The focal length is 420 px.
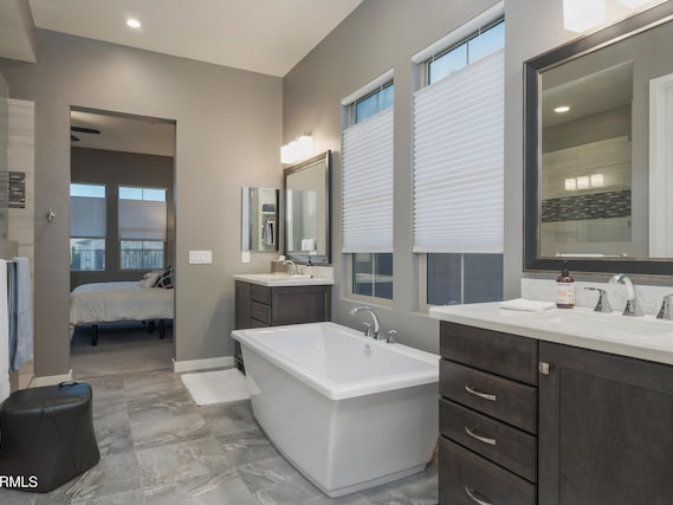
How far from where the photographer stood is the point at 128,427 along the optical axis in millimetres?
2759

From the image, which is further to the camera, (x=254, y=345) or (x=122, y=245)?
(x=122, y=245)

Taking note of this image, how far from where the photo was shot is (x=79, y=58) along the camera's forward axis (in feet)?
12.2

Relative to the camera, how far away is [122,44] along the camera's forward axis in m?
3.86

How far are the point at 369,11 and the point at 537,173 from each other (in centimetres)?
201

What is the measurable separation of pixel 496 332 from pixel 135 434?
2377mm

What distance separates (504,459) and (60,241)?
3854 millimetres

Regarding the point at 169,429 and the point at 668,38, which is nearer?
the point at 668,38

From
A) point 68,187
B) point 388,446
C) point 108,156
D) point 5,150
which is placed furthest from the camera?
point 108,156

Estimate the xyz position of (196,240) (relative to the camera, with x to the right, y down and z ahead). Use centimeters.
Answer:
(-142, -12, 419)

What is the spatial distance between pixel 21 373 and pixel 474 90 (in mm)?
4062

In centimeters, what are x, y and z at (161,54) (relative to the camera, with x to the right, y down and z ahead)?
(-172, -194, 405)

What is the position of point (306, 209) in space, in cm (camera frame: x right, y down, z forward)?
(-29, -42, 408)

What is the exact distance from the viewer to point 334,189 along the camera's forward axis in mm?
3658

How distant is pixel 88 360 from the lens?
4460 mm

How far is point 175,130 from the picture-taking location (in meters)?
4.14

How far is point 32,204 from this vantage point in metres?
3.52

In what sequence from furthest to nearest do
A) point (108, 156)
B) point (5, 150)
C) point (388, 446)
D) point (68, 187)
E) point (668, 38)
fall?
point (108, 156), point (68, 187), point (5, 150), point (388, 446), point (668, 38)

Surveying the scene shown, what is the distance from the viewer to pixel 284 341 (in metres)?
3.02

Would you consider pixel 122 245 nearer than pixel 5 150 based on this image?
No

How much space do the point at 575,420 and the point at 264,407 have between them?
1843 millimetres

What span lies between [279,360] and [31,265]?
269 centimetres

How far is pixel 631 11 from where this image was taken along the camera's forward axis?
5.20 feet
